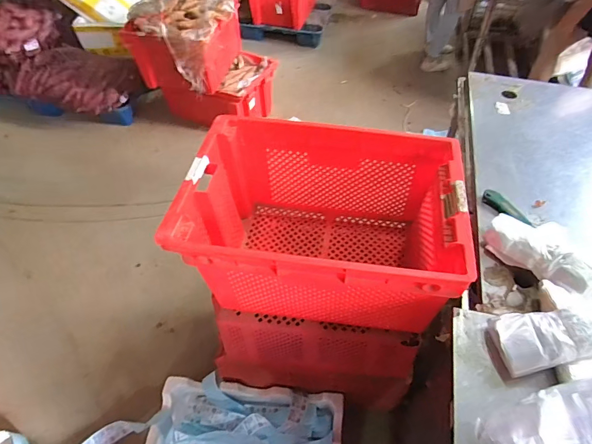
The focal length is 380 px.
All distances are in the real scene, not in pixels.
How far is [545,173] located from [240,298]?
86.3 centimetres

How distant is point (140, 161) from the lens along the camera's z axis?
2.262m

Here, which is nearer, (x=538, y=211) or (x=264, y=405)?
(x=538, y=211)

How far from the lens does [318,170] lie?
108.4 centimetres

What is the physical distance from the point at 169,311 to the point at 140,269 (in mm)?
278

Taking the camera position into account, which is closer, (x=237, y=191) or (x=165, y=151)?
(x=237, y=191)

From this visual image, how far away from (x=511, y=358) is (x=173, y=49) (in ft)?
6.096

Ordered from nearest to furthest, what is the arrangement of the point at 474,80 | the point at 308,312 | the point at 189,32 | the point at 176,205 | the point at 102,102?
the point at 176,205 < the point at 308,312 < the point at 474,80 < the point at 189,32 < the point at 102,102

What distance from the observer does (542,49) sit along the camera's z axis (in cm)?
211.9

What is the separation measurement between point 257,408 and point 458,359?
869mm

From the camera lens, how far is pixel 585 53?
1.937 meters

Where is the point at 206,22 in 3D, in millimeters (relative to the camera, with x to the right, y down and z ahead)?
(-423, -954, 1874)

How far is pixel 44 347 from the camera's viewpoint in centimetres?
154.0

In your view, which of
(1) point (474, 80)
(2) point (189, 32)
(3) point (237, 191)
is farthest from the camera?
(2) point (189, 32)

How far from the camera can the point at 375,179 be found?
1069 mm

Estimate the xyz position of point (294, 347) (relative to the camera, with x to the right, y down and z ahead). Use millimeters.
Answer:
(-2, 340, 1041)

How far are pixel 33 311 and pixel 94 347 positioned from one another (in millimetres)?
339

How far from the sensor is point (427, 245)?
879 mm

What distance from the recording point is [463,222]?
0.751 meters

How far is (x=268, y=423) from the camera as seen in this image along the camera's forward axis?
4.186ft

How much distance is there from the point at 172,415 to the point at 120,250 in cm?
87.6

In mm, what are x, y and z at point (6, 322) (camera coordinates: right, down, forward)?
(-1140, 400, 1627)

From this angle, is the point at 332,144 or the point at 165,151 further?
the point at 165,151
